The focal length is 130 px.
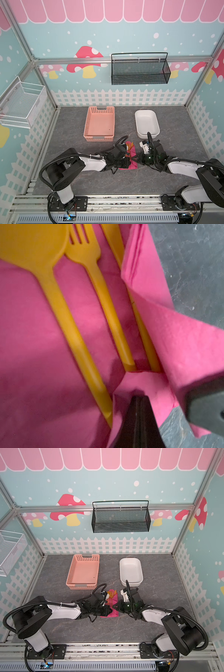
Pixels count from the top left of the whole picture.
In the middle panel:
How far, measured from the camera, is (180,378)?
0.186 ft

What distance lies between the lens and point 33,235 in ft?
0.229

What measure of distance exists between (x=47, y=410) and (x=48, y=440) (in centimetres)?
1.6

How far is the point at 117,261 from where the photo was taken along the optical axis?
0.297 feet

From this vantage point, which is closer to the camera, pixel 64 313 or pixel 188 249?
pixel 64 313

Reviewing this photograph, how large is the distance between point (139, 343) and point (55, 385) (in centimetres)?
5.9

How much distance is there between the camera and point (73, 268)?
0.081 m

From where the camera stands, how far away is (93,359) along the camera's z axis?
8.6 centimetres

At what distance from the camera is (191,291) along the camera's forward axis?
0.130 metres

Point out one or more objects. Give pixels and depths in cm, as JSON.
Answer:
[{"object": "orange spoon", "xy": [21, 245], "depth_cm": 6.9}, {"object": "napkin", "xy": [6, 340], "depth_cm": 7.1}]

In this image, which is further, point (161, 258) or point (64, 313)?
point (161, 258)

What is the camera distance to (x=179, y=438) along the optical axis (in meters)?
0.124

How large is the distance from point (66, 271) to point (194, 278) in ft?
0.453

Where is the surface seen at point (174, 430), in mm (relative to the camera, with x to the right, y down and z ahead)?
(65, 92, 121)

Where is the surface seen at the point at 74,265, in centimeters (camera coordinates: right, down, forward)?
(-2.1, -4.0, 8.1)

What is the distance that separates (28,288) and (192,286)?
0.151m

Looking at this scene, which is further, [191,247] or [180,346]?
[191,247]

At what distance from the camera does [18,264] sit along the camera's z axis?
0.227ft
